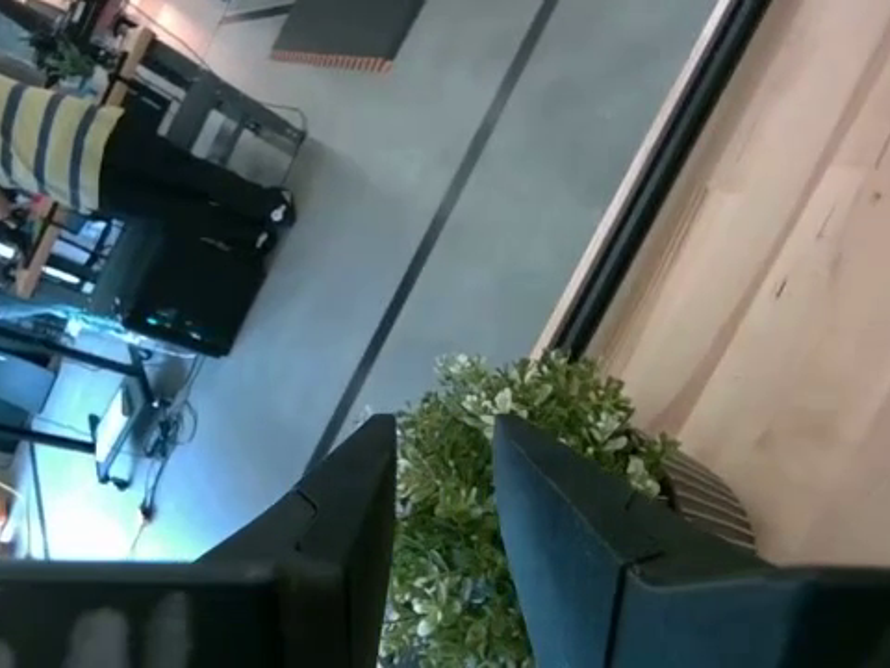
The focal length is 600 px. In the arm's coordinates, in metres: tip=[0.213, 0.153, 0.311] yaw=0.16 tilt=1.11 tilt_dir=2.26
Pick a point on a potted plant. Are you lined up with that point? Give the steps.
Potted plant: pixel (453, 618)
Going straight down, the gripper lands at: (871, 601)
Offset right in the picture ≈ -0.092 m
Offset up in the picture ≈ -0.016 m
Picture right, in the arm's axes = (cos(yaw), sin(yaw)) = (cos(0.16), sin(0.16)) = (0.987, 0.159)
Picture up, in the arm's axes = (-sin(yaw), cos(yaw)) = (-0.159, 0.987)
Move = offset right × picture right + offset up × picture up = -0.092 × (0.987, 0.159) + (-0.016) × (-0.159, 0.987) = (-0.088, -0.030) m
Goal = tip + move = (0.213, 0.153) + (-0.088, -0.030) = (0.125, 0.123) m
Length of the move = √((-0.088)² + (-0.030)²) = 0.093 m
Lined up (within 0.02 m)? 0.093 ≥ 0.02, so no
